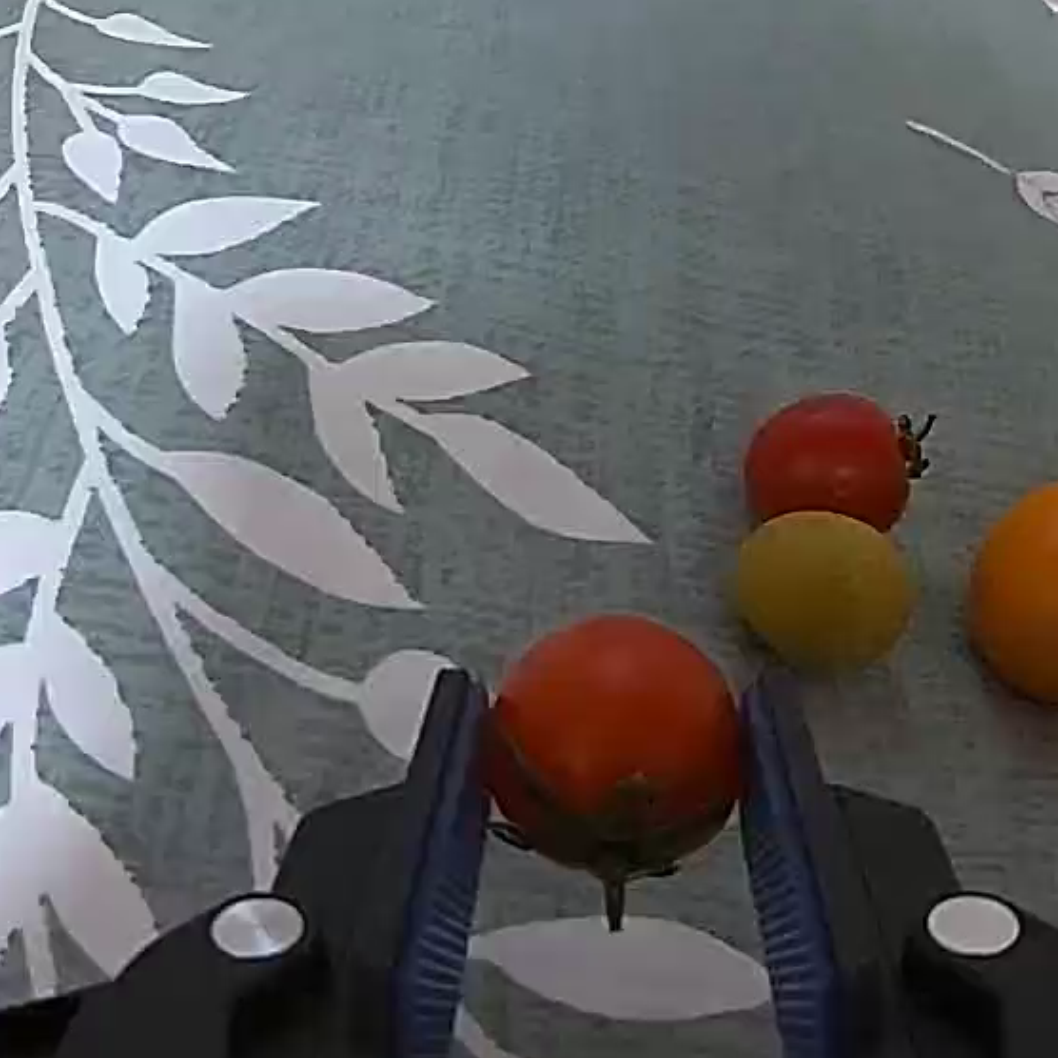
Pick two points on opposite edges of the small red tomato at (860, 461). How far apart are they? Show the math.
True size: about 3.2 cm
Edge pixels: (747, 456), (925, 464)
Apparent size = sqrt((925 - 747)^2 + (464 - 456)^2) = 178 px
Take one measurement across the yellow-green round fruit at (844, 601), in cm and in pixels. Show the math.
True size: about 2.9 cm
Edge pixels: (739, 550), (901, 630)
Apparent size = sqrt((901 - 739)^2 + (630 - 550)^2) = 181 px
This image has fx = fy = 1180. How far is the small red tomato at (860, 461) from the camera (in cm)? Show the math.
Depth = focal length * true size / apparent size = 1180 * 3.2 / 178 = 21.2 cm
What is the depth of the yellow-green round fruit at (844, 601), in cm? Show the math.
Depth = focal length * true size / apparent size = 1180 * 2.9 / 181 = 18.9 cm
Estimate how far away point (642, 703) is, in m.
0.113
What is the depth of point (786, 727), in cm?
10.9
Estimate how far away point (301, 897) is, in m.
0.086
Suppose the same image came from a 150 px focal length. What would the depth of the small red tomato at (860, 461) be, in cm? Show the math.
Depth = focal length * true size / apparent size = 150 * 3.2 / 178 = 2.7 cm
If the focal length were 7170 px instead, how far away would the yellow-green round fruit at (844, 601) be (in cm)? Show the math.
Depth = focal length * true size / apparent size = 7170 * 2.9 / 181 = 114.9 cm
